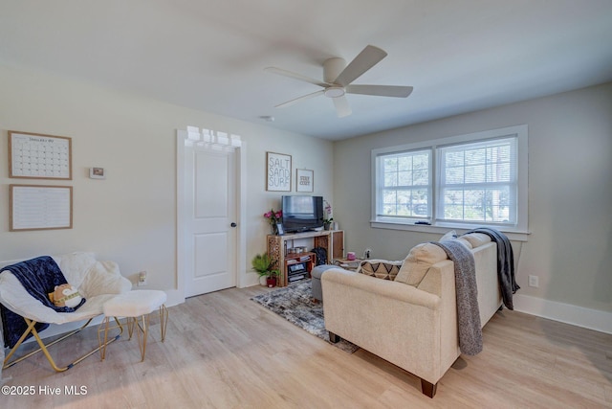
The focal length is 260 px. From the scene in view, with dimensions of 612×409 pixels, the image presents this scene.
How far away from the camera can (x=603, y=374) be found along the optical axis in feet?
6.26

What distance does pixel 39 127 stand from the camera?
2.41 m

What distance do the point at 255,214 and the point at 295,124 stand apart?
1.50 m

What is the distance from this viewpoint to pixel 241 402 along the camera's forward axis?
1648 millimetres

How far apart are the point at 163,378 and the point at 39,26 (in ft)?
8.35

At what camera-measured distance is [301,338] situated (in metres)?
2.41

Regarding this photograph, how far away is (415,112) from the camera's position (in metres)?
3.43

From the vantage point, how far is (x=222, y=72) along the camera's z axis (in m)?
2.38

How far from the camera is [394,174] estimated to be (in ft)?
14.2

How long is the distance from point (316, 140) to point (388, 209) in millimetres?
1803

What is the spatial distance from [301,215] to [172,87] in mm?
2496

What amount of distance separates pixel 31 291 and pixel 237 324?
165 centimetres

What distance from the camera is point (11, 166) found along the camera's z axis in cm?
228

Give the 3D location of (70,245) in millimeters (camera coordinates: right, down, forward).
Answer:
(-2288, 399, 2549)

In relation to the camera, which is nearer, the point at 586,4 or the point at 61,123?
the point at 586,4

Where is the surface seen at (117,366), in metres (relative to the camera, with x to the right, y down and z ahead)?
(-1.44, 1.23, 2.01)

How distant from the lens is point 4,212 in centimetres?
227

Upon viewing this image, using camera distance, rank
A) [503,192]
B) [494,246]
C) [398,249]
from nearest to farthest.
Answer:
[494,246] < [503,192] < [398,249]

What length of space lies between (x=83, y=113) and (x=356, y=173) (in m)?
3.84

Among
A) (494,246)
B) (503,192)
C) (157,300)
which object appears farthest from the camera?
(503,192)

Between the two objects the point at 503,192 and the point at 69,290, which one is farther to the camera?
the point at 503,192

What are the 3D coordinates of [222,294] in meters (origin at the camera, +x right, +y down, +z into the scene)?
(-1.13, 1.21, 3.54)

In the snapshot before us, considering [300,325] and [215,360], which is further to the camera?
[300,325]
